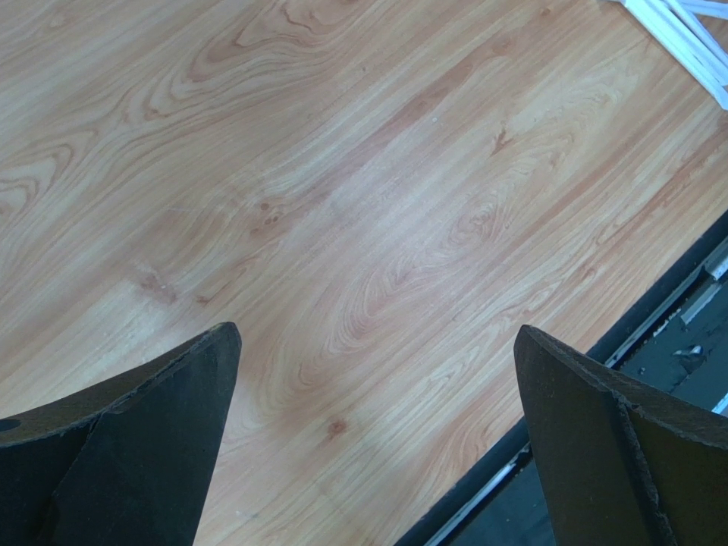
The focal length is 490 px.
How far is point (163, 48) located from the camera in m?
0.32

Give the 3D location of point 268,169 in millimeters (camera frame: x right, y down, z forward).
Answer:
(-67, -73, 349)

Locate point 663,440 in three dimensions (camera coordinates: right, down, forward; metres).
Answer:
(0.045, 0.025, 0.071)

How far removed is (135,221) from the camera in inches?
12.96

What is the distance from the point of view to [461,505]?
0.43 meters

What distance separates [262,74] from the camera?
1.119 feet

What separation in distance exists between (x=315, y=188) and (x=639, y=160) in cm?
29.8

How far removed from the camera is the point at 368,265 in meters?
0.38

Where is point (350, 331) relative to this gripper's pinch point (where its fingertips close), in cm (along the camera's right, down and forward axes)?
(-1.4, 2.5, 23.0)

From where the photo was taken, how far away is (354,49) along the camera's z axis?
35.6cm

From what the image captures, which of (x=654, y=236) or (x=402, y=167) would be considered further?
(x=654, y=236)

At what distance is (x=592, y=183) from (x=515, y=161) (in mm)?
81

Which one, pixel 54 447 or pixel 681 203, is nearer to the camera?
pixel 54 447

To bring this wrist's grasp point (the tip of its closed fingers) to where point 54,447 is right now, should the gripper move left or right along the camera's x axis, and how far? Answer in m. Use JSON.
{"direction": "left", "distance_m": 0.046}

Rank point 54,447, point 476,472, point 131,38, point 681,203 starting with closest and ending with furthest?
point 54,447 → point 131,38 → point 476,472 → point 681,203

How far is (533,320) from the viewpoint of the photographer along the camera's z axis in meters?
0.42

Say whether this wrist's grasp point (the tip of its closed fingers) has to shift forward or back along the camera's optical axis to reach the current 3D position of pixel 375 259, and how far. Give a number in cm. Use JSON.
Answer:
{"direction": "forward", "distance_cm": 22.9}

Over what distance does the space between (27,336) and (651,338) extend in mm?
514

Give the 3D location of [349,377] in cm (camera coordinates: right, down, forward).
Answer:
(-1.1, 8.1, 38.3)

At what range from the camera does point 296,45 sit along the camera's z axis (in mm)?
345

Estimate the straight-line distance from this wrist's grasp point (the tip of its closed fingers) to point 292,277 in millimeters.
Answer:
221

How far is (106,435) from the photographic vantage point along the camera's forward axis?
0.257 feet

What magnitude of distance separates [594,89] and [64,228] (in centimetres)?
42.2

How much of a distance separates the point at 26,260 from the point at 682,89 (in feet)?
1.80

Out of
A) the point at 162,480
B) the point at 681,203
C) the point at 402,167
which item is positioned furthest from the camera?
the point at 681,203
